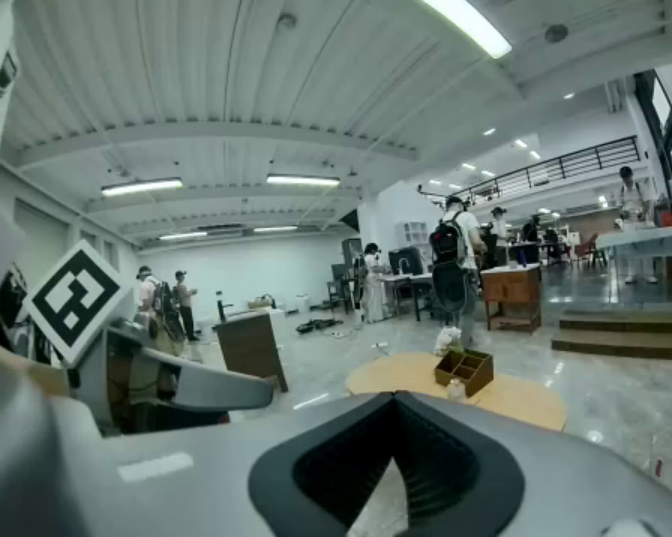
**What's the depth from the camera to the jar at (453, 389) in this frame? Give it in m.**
0.63 m

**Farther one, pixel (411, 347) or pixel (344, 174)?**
Pixel (344, 174)

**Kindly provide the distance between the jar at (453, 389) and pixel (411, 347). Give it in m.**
1.89 m

